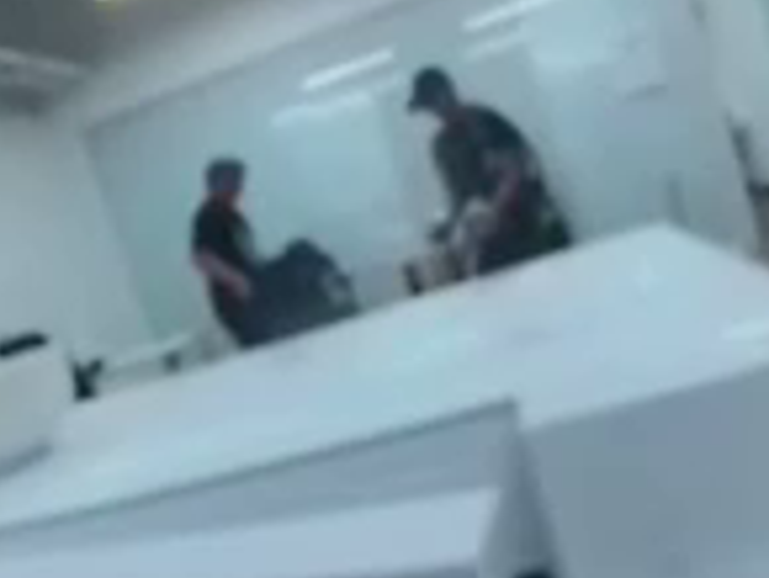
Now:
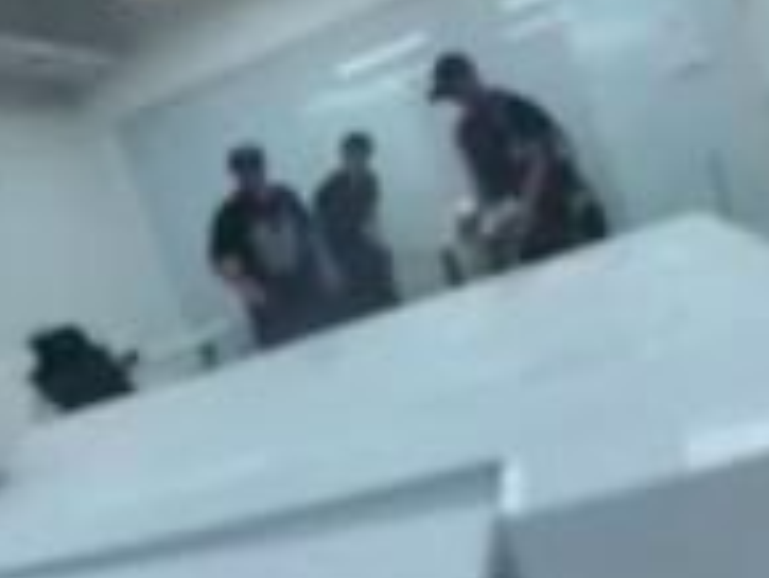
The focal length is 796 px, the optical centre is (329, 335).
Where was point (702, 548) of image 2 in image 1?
[661, 450]
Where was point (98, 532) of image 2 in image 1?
[170, 473]
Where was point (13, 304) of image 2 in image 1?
out of view
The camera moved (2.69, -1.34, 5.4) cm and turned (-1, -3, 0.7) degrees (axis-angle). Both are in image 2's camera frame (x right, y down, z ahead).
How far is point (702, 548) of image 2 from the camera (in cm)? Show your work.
In image 1: (661, 450)
Lens distortion: too large to triangulate
Depth by eye ≈ 13.1 cm
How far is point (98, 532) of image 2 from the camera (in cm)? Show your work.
In image 1: (170, 473)
Lens distortion: too large to triangulate
Depth by eye ≈ 22.5 cm
